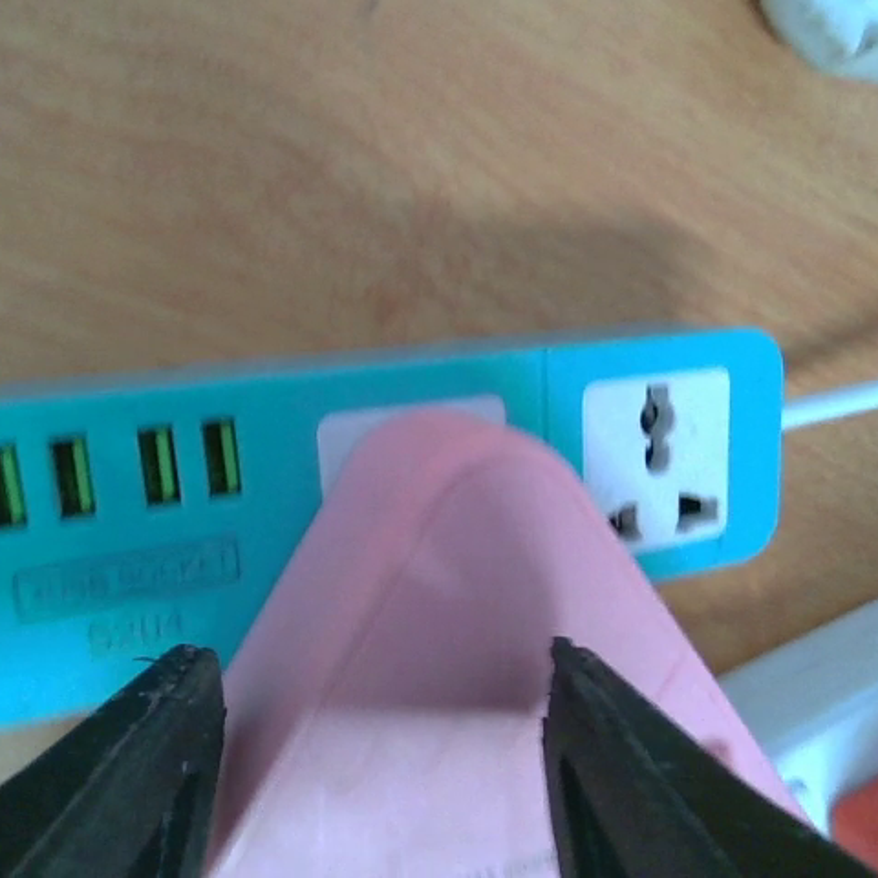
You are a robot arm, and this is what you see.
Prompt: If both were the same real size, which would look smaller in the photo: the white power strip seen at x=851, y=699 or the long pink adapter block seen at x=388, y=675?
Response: the white power strip

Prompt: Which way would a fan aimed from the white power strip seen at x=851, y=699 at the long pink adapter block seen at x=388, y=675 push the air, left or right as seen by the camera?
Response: left

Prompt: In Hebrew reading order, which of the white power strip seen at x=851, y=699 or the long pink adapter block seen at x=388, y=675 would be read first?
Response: the white power strip

